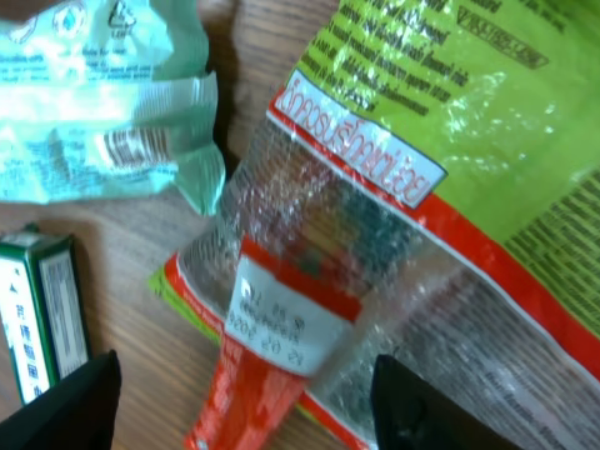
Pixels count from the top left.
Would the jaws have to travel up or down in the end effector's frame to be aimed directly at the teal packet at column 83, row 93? up
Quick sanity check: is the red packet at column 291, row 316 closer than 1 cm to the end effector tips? nope
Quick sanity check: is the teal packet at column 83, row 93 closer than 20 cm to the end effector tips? yep
